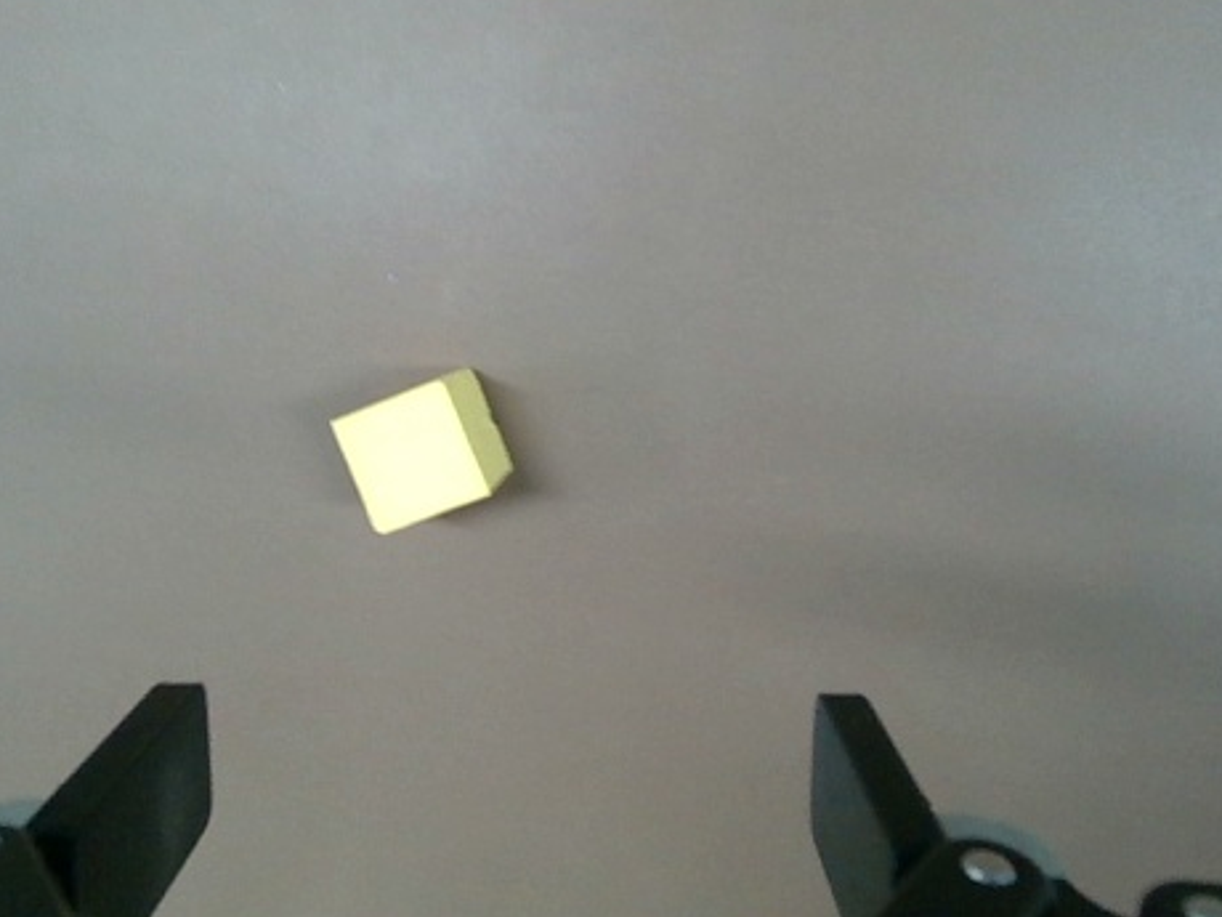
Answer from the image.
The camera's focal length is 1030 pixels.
[request] For the yellow block, is its width over 6 inches?
[reply] No
[request] Checking: how far is the yellow block from my camera right now? Use inches.
[reply] About 19.2 inches
